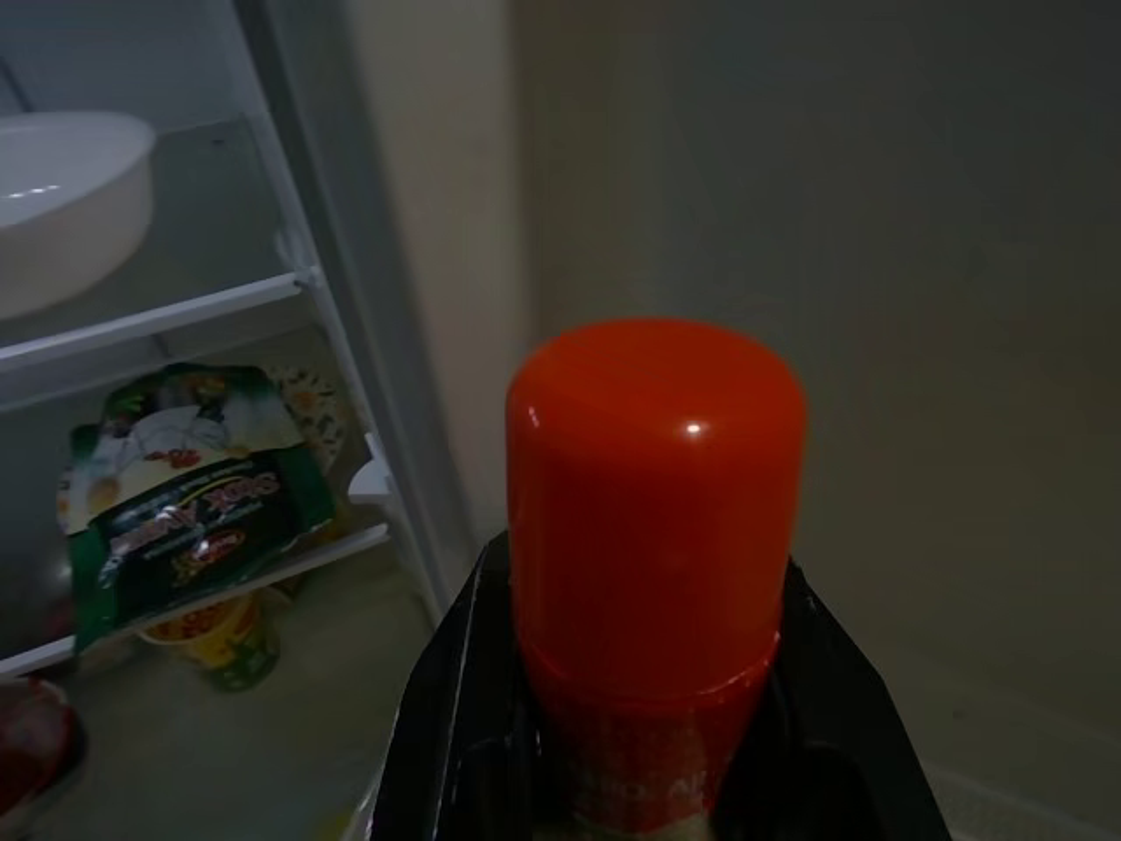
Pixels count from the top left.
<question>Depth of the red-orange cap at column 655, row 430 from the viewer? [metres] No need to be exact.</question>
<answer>Roughly 0.06 metres.</answer>
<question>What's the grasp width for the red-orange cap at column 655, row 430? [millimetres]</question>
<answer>Roughly 25 millimetres.</answer>
